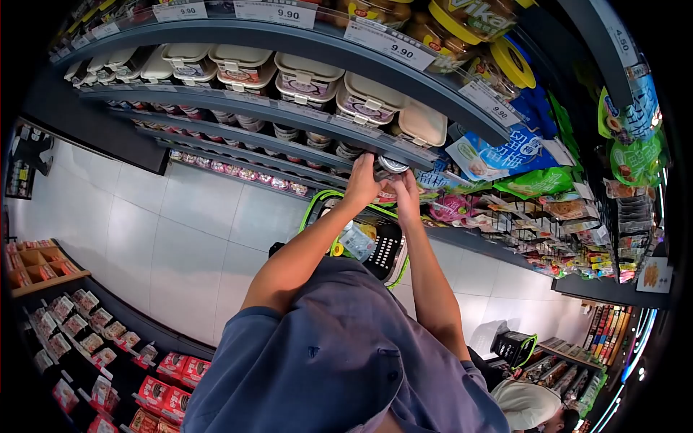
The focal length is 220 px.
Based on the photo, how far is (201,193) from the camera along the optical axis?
4.115 feet

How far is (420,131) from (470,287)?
1.81 meters

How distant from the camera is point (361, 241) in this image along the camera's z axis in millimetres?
1384

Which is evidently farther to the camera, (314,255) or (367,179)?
(367,179)

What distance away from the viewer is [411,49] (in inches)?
7.17

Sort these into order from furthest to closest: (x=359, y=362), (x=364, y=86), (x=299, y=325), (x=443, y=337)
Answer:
(x=443, y=337)
(x=364, y=86)
(x=299, y=325)
(x=359, y=362)

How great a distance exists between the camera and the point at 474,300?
5.582 ft

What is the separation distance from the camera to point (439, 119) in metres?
0.41

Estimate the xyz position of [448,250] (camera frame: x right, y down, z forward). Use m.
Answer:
(0.830, 0.265, 1.617)

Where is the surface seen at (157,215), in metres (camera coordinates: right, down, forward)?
(-1.264, -0.011, 1.115)

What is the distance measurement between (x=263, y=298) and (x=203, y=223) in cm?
121.4

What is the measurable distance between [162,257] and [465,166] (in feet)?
5.61

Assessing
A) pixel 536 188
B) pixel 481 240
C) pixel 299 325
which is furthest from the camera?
pixel 481 240

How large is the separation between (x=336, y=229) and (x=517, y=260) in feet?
7.72

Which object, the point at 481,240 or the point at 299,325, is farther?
the point at 481,240

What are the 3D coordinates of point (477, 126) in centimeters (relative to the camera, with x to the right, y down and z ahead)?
(19.0, -12.7, 25.3)

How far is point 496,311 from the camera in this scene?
184.3 cm

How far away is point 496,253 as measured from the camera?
1679 mm

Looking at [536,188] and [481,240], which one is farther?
[481,240]

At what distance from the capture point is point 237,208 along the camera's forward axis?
1310mm

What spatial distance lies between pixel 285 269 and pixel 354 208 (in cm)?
19.4

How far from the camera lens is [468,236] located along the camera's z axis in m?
1.52

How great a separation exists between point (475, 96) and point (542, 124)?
0.708 feet
